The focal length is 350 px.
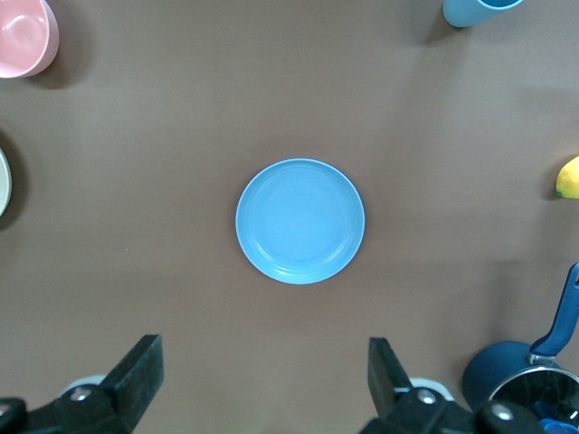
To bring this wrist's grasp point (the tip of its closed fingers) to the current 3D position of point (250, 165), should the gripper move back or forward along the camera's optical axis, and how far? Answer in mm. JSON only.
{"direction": "forward", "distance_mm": 380}

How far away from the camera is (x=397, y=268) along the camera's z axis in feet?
1.883

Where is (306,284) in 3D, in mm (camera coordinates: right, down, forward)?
(24, 109, 581)

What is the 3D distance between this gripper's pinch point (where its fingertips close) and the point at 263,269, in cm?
40.1

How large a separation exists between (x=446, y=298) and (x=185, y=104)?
20.56 inches

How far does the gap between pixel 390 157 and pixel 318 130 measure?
118 millimetres

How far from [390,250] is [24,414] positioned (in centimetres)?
52.2

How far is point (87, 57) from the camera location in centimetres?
51.6

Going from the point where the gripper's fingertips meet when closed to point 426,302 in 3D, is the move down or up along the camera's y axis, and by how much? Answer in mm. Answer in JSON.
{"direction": "down", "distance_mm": 81}

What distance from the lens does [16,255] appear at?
22.80 inches

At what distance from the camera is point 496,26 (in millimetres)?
499

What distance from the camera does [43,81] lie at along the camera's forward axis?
1.718ft

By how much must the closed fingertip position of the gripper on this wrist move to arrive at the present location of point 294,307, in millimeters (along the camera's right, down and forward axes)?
(15, 91, 427)

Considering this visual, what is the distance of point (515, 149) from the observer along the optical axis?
533mm

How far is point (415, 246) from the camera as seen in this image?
566 millimetres

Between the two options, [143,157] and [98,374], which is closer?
[143,157]

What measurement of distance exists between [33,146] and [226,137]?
305 mm

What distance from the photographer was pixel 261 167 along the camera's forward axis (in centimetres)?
54.4

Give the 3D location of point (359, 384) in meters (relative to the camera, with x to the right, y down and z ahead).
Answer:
(0.120, 0.296, 0.619)

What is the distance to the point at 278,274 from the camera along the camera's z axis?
56.6cm

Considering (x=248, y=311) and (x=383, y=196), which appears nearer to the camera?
(x=383, y=196)

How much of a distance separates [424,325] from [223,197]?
0.400 meters

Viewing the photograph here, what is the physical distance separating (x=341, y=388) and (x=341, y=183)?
0.367 m

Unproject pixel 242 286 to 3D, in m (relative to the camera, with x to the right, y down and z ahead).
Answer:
(-0.083, 0.113, 0.584)
